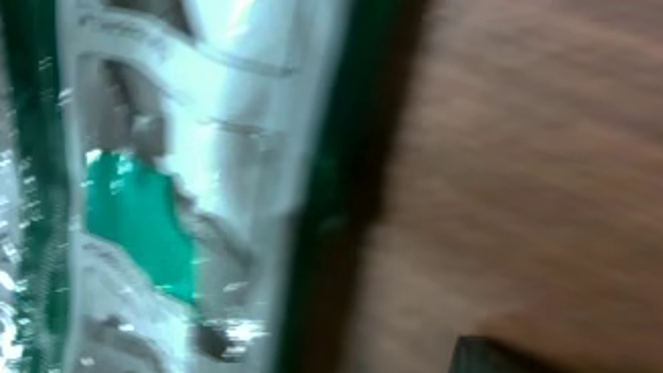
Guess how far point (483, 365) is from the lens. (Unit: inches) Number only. 3.6
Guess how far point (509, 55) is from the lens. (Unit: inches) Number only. 3.4
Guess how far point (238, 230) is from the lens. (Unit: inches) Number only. 3.9
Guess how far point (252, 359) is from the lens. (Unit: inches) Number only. 4.2
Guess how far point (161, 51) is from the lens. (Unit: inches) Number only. 3.9
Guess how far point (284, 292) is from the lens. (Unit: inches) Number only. 4.0
